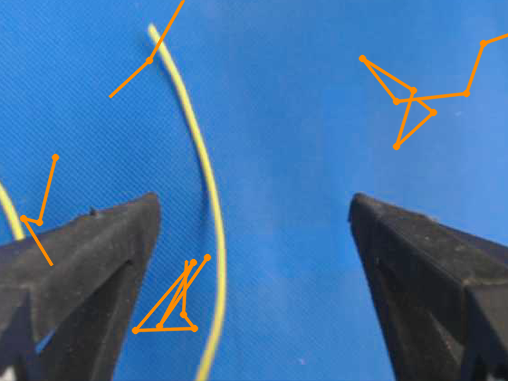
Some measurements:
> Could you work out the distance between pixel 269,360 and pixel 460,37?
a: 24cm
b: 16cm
b: 16cm
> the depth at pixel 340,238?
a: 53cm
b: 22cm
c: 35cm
b: 22cm
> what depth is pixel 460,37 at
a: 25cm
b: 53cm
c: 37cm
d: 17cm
a: 25cm
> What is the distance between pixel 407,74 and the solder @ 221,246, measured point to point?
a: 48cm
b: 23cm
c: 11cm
c: 11cm
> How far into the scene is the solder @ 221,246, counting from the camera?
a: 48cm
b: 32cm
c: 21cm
c: 21cm
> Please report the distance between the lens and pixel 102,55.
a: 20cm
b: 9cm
a: 20cm
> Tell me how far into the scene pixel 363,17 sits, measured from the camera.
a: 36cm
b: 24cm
b: 24cm
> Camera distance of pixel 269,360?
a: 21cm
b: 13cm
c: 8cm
a: 21cm
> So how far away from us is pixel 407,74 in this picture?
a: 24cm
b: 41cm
a: 24cm
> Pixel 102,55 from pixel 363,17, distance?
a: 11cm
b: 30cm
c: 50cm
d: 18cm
a: 11cm
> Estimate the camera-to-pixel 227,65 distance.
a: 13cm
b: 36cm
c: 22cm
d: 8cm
c: 22cm
